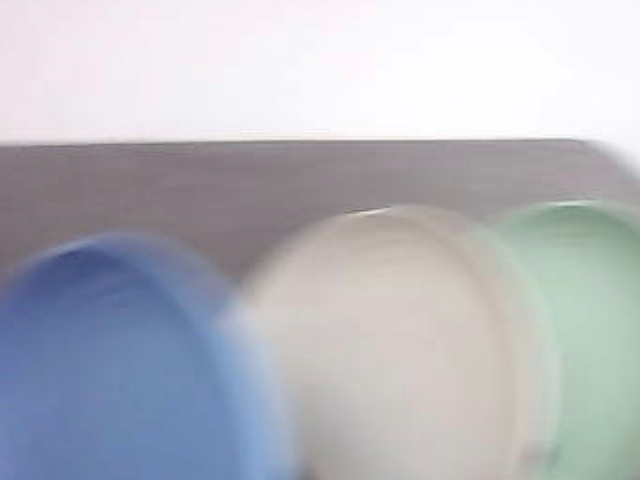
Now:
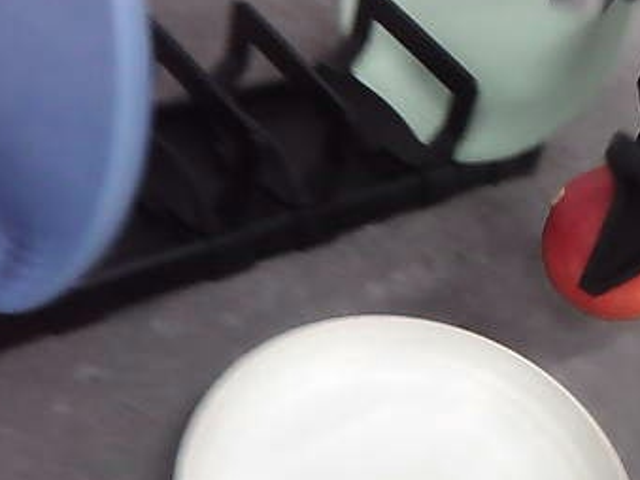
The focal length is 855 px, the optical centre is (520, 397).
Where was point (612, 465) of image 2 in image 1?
out of view
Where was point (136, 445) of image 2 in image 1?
out of view
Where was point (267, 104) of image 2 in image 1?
hidden
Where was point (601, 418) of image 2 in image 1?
out of view
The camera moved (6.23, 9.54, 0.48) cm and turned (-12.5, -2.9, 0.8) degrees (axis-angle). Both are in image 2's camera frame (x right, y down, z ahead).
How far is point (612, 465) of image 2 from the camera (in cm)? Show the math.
Match in image 1: out of view, so can't triangulate
Depth by eye ≈ 42.4 cm
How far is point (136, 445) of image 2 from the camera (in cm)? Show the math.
Match in image 1: out of view, so can't triangulate
Depth by eye ≈ 37.7 cm
